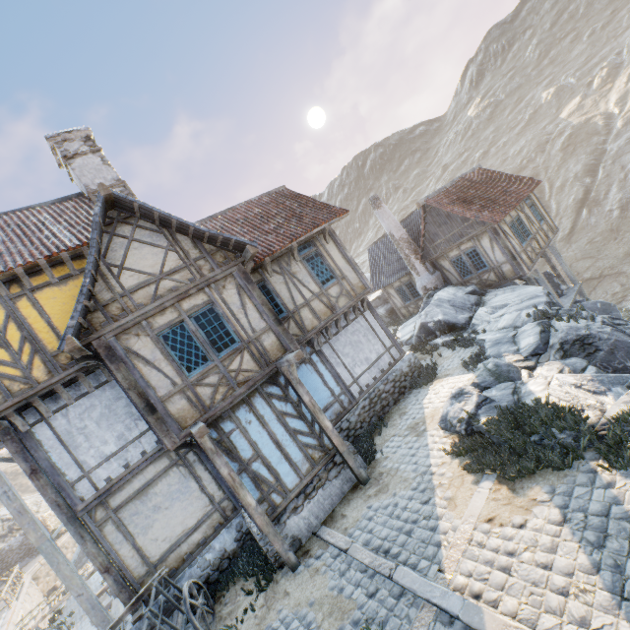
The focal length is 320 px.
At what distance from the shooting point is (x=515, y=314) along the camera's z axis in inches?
444

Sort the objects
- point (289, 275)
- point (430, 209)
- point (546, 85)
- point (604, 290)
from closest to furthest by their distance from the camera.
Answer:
point (289, 275) < point (430, 209) < point (604, 290) < point (546, 85)

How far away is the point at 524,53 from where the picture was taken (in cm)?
7788

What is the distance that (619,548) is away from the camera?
13.2 feet

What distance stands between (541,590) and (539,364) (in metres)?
5.74

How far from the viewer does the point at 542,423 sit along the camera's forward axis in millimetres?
6219

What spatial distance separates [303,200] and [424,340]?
28.8 feet

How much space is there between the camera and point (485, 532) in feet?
17.4

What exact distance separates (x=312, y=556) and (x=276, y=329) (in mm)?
5591

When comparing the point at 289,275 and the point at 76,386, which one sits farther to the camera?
the point at 289,275

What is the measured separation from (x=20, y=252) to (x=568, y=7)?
114480 millimetres

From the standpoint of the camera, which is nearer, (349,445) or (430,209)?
(349,445)

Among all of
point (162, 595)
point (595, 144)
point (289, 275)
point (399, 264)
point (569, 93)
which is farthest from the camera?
point (569, 93)

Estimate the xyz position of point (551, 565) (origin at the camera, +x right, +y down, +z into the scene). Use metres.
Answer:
(3.24, 3.43, 4.32)

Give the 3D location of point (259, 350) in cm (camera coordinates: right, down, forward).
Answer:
(-152, 98, 862)

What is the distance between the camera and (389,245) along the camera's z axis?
890 inches

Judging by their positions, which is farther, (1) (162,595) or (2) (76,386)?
(2) (76,386)

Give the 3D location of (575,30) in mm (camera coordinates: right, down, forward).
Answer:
(54450, -59596, 65875)

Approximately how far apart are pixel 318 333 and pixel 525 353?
20.6 ft

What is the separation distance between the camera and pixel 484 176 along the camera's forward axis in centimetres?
1945

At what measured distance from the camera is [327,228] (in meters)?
11.6

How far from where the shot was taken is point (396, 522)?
6.72 metres

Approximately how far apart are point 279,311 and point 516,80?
96518 millimetres
